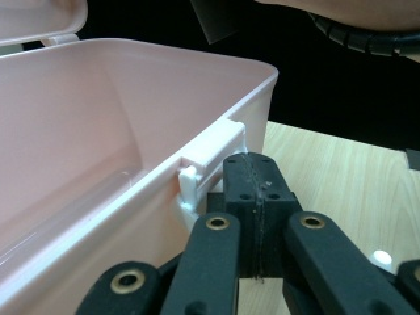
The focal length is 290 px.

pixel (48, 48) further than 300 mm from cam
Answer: no
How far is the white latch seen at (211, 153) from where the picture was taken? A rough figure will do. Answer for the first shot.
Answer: 83 mm
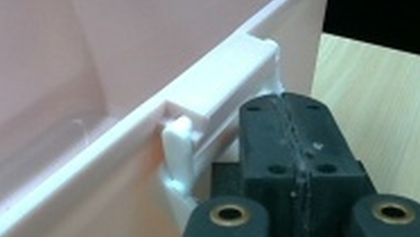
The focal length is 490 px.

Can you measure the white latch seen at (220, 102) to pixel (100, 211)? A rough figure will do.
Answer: 26 mm
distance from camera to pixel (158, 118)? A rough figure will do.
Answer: 80 mm
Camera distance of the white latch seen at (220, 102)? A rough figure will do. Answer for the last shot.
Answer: 82 mm
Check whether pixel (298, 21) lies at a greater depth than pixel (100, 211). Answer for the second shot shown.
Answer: yes
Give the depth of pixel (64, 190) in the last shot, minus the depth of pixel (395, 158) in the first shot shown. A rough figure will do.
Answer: -260 mm
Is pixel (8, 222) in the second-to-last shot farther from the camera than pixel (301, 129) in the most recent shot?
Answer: yes
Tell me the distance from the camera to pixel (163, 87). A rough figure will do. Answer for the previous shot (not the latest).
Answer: 237 mm
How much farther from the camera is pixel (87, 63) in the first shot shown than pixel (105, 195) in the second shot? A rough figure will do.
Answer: 154 mm
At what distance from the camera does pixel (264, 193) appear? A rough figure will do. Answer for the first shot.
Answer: 76 mm
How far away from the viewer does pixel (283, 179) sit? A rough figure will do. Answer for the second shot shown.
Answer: 73 mm
